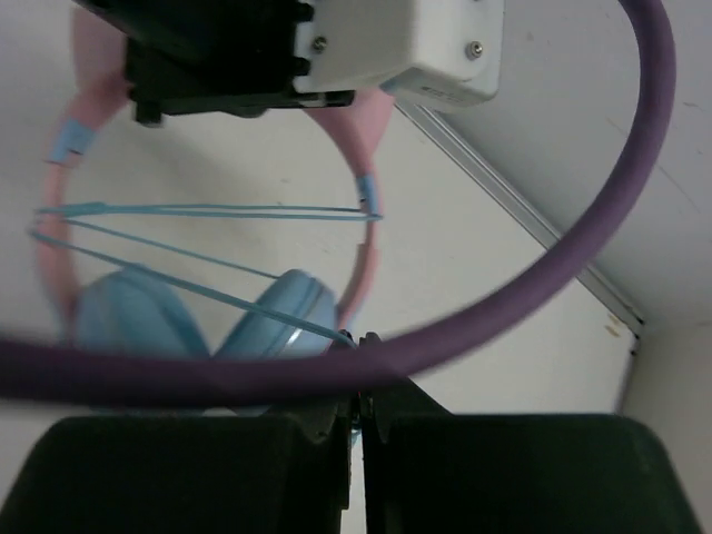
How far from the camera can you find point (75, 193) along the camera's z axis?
0.38m

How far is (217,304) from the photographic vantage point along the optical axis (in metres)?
0.41

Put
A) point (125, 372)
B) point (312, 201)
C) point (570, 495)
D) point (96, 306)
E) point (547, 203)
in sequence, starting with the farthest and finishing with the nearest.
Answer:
1. point (547, 203)
2. point (312, 201)
3. point (96, 306)
4. point (125, 372)
5. point (570, 495)

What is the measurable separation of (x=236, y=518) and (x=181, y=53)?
167mm

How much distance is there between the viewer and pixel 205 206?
424 millimetres

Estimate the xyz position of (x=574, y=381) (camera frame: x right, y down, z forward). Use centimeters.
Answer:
(28.9, 15.0, 58.9)

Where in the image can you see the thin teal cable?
[211,210]

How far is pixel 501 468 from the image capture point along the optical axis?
1.24 inches

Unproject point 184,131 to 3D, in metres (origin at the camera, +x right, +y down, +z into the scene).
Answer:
(-0.176, -0.137, 0.432)

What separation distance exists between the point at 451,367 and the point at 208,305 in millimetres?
279

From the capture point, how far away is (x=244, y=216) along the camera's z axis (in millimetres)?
439

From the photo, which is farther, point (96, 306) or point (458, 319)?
point (96, 306)

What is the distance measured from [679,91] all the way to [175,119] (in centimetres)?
51.6

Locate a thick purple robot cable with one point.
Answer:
(534, 292)

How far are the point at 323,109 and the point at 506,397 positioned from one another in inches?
17.14

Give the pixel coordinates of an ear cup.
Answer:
(260, 334)

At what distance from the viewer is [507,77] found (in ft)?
1.73

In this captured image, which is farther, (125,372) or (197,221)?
(197,221)

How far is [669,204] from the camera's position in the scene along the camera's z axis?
0.55 m

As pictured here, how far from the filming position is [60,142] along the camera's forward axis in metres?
0.21
